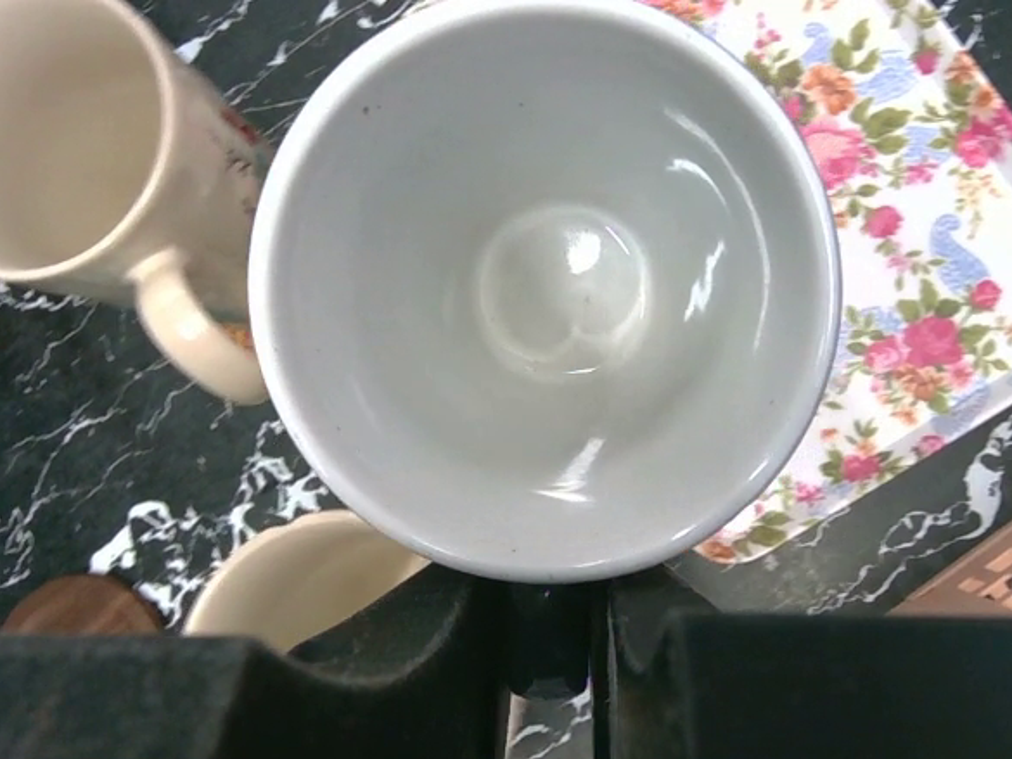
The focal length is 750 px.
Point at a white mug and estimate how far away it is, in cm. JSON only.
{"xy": [75, 159], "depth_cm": 26.2}
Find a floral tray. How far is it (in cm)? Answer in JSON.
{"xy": [986, 286], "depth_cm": 32.3}
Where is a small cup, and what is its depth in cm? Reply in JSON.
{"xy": [319, 566], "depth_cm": 22.4}
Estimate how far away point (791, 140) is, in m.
0.085
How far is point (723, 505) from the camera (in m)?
0.093
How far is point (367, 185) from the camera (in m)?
0.093
